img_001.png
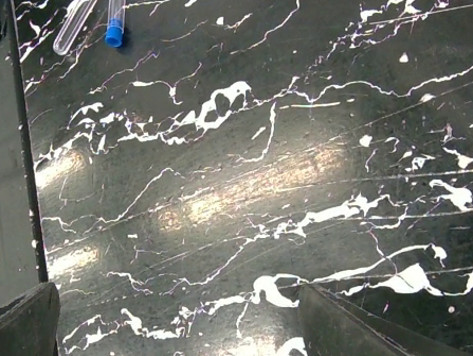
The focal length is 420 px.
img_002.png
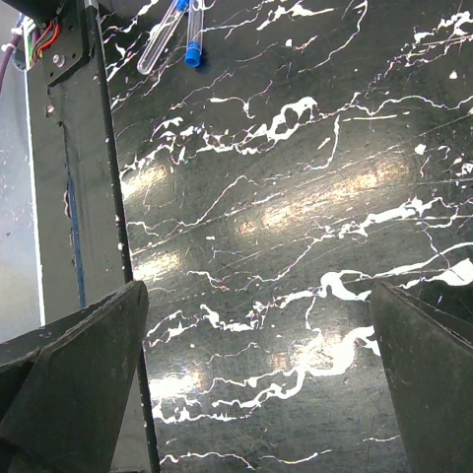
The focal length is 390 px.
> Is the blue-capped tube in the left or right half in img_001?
left
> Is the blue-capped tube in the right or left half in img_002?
left
